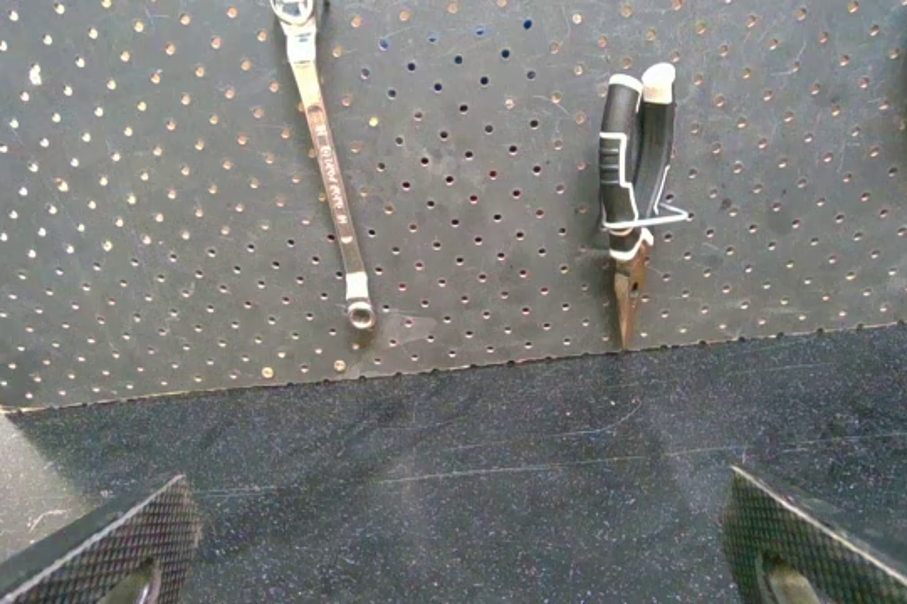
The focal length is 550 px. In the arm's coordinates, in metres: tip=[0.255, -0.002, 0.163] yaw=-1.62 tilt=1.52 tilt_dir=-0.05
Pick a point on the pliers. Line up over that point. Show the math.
Pliers: at (640, 101)
Spot straight below the gripper: below the image
Gap right in the image ≈ 0.091 m
Gap up in the image ≈ 0.240 m
Image right, in the arm's axes = (cos(yaw), sin(yaw)) = (cos(-1.62), sin(-1.62)) = (-0.049, -0.999)
Image up, in the arm's axes = (-sin(yaw), cos(yaw)) = (0.999, -0.049)
Move = gap right × image right + gap up × image up = 0.091 × (-0.049, -0.999) + 0.240 × (0.999, -0.049) = (0.235, -0.103) m
New position = tip + move = (0.255, -0.002) + (0.235, -0.103) = (0.490, -0.105) m
Distance to move = √(0.235² + (-0.103)²) = 0.257 m
Lined up to begin with (within 0.02 m)? 0.257 ≥ 0.02, so no
